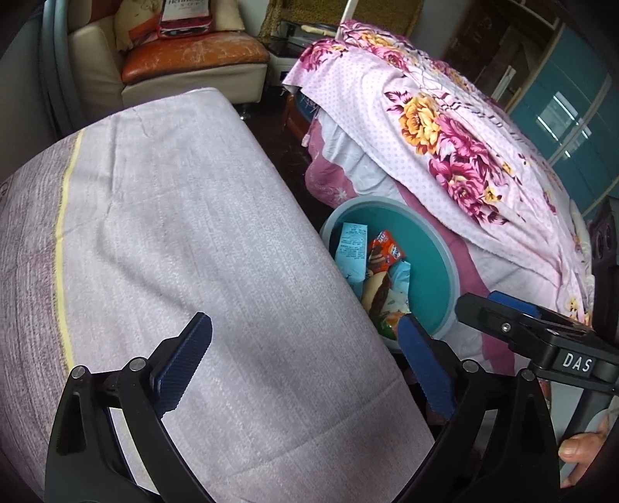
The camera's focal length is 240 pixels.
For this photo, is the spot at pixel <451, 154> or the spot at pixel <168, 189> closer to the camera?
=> the spot at pixel <168, 189>
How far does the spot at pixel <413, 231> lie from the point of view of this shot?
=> 15.0 inches
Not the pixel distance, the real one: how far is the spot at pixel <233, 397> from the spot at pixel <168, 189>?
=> 7.9 inches
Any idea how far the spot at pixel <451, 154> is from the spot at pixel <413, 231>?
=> 6.0 inches
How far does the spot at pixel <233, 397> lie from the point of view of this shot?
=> 5.6 inches
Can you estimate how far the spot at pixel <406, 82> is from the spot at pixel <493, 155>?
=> 9.6 inches
